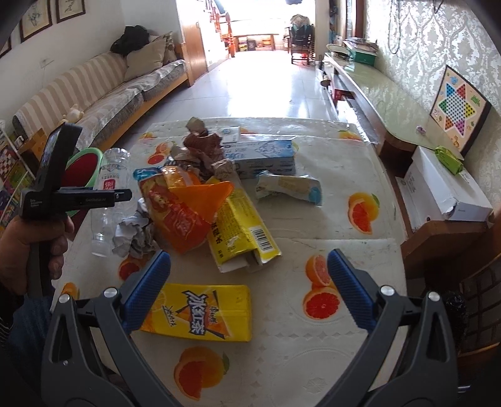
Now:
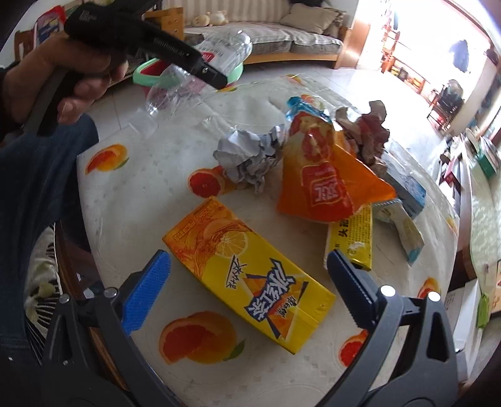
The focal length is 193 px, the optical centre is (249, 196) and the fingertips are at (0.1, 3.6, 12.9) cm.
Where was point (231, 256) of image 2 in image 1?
[161, 306]
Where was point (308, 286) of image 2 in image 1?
[218, 293]
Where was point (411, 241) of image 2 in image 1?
[301, 189]
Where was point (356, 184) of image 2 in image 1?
[199, 203]
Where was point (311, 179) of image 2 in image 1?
[172, 223]
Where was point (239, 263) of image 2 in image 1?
[168, 308]
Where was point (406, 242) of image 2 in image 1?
[298, 193]
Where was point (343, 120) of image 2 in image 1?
[177, 156]
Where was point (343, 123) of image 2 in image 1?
[178, 158]
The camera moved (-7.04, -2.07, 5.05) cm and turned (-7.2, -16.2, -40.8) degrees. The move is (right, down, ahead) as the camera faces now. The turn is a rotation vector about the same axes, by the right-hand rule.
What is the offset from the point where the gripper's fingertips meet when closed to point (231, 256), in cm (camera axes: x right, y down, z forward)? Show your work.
Match in image 1: (161, 306)
Lens distortion: too large to triangulate
Depth by eye: about 13.1 cm
Right of the camera = (x - centre x) * depth / focal length = (231 - 249) * 13.1 / 193 = -1.2 cm
Down from the camera = (y - centre y) * depth / focal length = (256 - 196) * 13.1 / 193 = 4.1 cm
From the fingertips = (right, down, depth) - fingertips = (-1.2, 4.1, 13.1) - (0.1, 3.6, 12.9) = (-1.3, 0.5, 0.2) cm
If I closed now, would that point be between the fingertips? yes
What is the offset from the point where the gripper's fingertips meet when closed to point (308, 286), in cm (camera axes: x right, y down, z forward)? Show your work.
Match in image 1: (218, 293)
Lens distortion: too large to triangulate
Depth by eye: about 12.3 cm
Right of the camera: about 4.3 cm
Down from the camera: about 6.5 cm
From the fingertips = (right, down, depth) - fingertips = (4.3, 6.5, 12.3) - (0.1, 3.6, 12.9) = (4.2, 2.9, -0.6) cm
If I closed now, would that point be between the fingertips? no
